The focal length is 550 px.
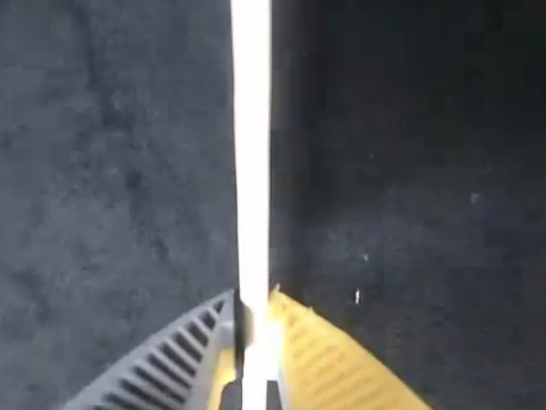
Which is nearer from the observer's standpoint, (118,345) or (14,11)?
(14,11)

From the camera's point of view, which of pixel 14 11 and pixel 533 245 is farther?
pixel 533 245

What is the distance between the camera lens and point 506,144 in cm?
13.9

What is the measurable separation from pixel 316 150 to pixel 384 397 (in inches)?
2.44

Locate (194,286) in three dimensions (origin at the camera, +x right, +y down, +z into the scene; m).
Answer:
(-0.021, 0.022, 0.152)

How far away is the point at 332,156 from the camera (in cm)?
13.7

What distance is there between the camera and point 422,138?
136 millimetres

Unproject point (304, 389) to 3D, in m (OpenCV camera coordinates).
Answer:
(0.006, 0.033, 0.099)

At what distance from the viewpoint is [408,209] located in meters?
0.15

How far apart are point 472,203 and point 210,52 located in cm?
7.8

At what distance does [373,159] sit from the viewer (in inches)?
5.43

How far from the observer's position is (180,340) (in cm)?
11.1

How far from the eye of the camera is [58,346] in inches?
6.35

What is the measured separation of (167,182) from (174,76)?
26 mm

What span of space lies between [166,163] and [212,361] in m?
0.05

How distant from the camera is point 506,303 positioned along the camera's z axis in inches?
6.51

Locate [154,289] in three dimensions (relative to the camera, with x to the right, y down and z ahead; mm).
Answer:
(-32, 23, 152)

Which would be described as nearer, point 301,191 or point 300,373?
point 300,373

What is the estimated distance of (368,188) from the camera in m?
0.14

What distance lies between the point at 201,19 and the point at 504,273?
0.11 metres

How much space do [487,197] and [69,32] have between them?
0.11 m
